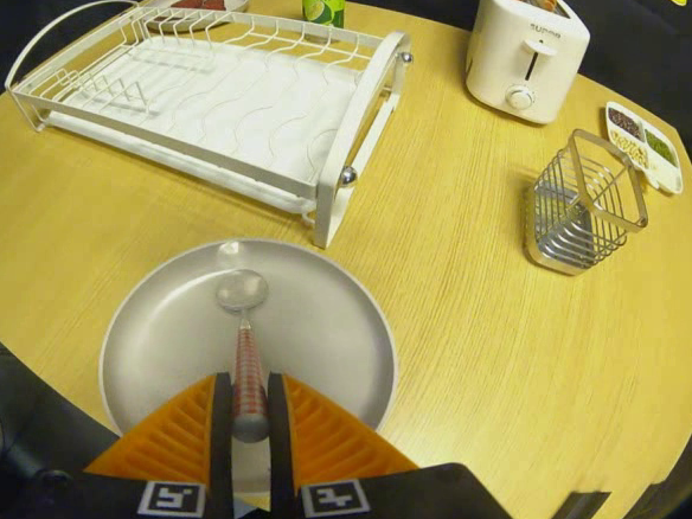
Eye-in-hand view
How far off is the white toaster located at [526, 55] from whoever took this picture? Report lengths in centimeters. About 32.6 centimeters.
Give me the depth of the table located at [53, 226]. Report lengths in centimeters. About 28.1 centimeters.
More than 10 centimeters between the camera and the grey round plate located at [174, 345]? Yes.
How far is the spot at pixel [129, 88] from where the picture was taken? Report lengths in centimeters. About 37.7 centimeters.
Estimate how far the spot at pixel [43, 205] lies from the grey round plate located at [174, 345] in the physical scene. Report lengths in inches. About 8.8 inches.
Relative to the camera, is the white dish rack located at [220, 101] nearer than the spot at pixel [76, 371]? No.
